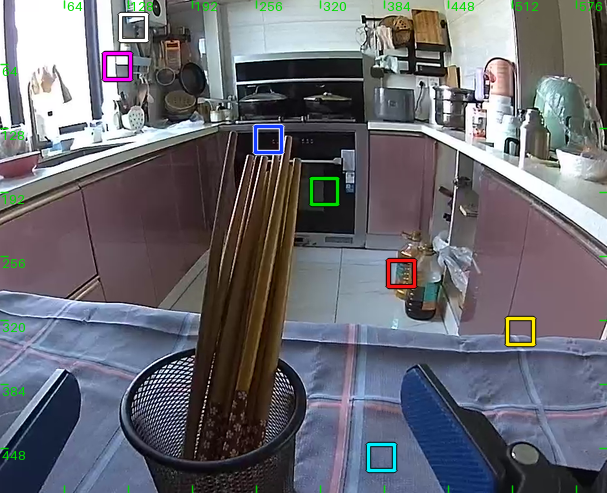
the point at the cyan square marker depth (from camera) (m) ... 0.25
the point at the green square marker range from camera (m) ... 2.42
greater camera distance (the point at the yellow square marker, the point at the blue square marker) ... point at the blue square marker
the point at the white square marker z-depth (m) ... 2.13
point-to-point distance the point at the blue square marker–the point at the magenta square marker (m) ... 1.05
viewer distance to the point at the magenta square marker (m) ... 2.05
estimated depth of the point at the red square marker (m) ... 1.93
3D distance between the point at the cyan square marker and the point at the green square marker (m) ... 2.23
